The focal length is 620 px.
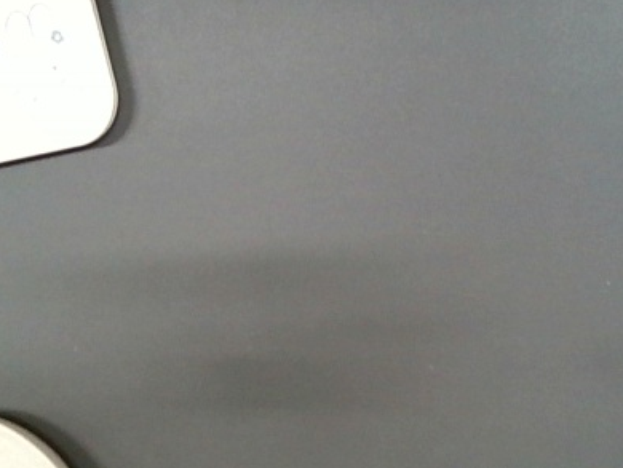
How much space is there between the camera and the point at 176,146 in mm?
435

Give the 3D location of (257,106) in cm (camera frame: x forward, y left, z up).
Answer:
(41.4, 3.5, 8.3)

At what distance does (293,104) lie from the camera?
1.338 ft

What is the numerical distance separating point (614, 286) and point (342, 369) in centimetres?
18.8

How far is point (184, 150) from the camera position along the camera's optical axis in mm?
434

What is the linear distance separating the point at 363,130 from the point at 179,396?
0.818ft

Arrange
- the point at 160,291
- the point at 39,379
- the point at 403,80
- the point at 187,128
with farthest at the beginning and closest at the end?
the point at 39,379 → the point at 160,291 → the point at 187,128 → the point at 403,80

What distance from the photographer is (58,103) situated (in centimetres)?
44.9

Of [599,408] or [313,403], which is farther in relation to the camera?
[313,403]

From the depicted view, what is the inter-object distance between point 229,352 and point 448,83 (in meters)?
0.243

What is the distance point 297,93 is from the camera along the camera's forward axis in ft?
1.331

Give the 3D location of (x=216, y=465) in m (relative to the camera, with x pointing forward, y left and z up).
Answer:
(0.483, 0.076, -0.185)

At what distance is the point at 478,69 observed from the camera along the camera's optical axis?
0.375 m

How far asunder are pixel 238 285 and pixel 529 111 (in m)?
0.225

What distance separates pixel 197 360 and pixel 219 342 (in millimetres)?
25

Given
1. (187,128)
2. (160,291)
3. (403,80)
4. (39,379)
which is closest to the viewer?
(403,80)

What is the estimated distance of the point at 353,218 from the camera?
1.356 ft

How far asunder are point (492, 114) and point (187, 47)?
7.96 inches

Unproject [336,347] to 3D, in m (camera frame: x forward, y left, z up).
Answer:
(0.435, -0.018, -0.081)

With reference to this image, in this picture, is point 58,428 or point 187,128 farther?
point 58,428

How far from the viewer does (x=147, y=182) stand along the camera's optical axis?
1.465 feet

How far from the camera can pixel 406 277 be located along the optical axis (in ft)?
1.351
